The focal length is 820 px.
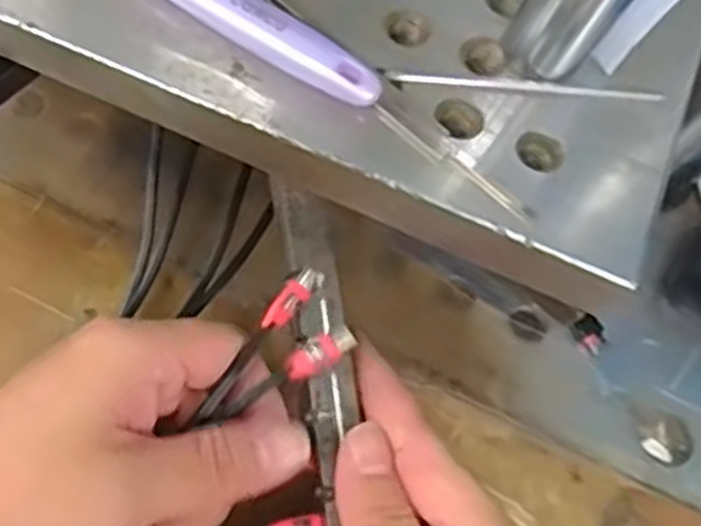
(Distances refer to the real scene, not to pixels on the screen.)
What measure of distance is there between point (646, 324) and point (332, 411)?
0.162 metres

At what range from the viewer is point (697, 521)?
0.354 metres

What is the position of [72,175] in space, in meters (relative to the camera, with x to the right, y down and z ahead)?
(-0.124, -0.039, 0.348)

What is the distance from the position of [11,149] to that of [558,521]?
268 mm

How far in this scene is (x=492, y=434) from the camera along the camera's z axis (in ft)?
1.142

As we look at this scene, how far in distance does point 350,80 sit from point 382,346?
13.9 cm

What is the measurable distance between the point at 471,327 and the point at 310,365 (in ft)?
0.383

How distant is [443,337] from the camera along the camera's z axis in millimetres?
360

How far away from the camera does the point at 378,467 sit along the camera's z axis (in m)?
0.266

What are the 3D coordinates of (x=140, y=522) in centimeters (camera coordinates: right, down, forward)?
(-6.2, 7.7, 23.9)

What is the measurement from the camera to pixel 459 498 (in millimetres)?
260

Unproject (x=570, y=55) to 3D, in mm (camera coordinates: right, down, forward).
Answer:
(62, -62, 262)

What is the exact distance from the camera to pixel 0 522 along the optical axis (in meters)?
0.214

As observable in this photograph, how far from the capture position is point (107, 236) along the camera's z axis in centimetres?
34.2

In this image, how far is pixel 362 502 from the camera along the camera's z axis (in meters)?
0.260

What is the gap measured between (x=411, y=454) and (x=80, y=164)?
191 millimetres

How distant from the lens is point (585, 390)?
14.30 inches
